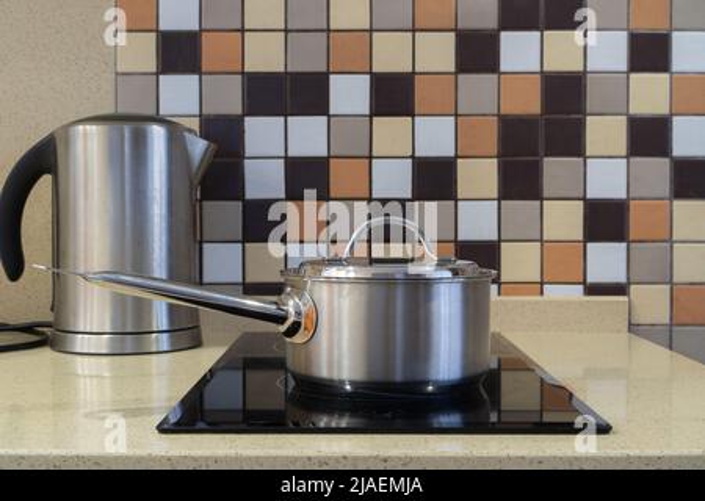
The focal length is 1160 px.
distance from camera to the kettle spout at column 199, row 154? Say it as you would aloud.
=> one hundred nine centimetres
how wide the dark brown tile at column 394, row 94 is? Say it as you would aloud.
=> five centimetres
What's the camera depth reading for the stainless steel saucepan at column 362, row 318? Say it as you would aloud.
=> eighty-three centimetres
How far away from the viewer does the saucepan lid at column 390, row 265 sit? Say it as you would aloud.
=> eighty-four centimetres
What depth does the camera see the dark brown tile at column 394, row 94 at? Say it as you would aloud.
=> one hundred twenty-one centimetres
